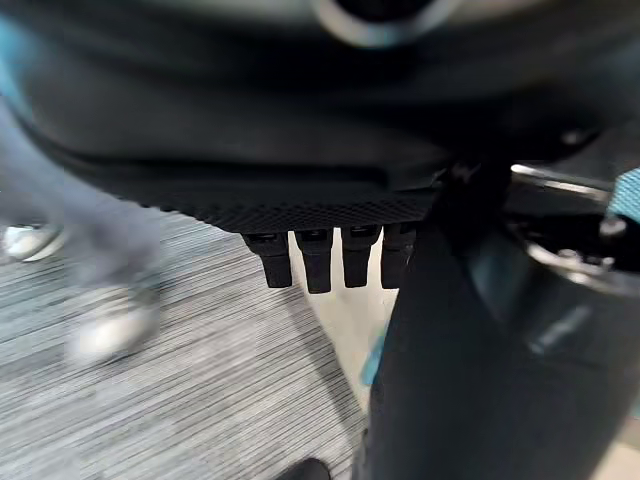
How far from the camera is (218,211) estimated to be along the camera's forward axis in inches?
2.98

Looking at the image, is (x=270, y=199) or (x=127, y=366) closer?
(x=270, y=199)

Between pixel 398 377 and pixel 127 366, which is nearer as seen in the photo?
pixel 398 377

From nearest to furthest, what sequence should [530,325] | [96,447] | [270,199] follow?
[530,325] < [270,199] < [96,447]

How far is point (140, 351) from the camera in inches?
22.07

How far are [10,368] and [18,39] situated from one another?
0.733 m

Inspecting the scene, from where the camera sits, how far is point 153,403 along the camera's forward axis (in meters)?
0.525

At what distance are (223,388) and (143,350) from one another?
0.165m

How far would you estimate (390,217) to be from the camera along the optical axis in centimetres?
8.0

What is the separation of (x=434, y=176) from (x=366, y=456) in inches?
3.11

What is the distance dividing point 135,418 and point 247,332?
223 mm

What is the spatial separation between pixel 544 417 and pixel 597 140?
51mm

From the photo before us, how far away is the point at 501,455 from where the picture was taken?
0.193ft

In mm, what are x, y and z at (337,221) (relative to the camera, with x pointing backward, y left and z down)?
(-86, -1, -9)

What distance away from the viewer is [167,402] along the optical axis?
1.737 feet

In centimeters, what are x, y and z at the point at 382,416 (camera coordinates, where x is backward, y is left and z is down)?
(-7.8, -1.2, 4.2)

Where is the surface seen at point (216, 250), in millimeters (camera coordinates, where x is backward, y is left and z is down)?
(-686, 268, -4)

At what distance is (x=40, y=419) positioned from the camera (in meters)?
0.485

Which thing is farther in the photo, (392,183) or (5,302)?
(5,302)

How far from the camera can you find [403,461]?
0.073 m

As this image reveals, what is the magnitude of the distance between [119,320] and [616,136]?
27.77 inches

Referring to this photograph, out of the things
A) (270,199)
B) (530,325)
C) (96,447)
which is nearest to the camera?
(530,325)

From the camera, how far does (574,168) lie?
54 mm
